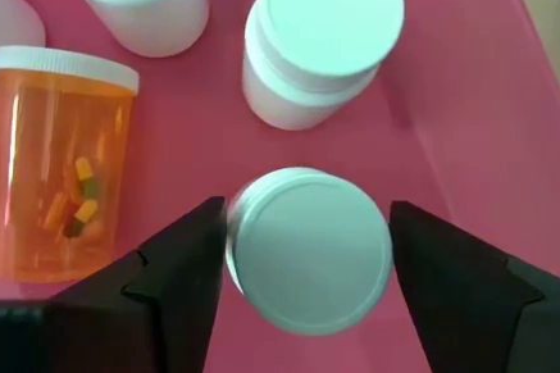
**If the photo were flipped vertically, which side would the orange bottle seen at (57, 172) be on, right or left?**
Left.

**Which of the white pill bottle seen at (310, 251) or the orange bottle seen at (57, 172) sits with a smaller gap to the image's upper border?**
The orange bottle.

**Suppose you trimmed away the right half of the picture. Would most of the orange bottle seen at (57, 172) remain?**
Yes.

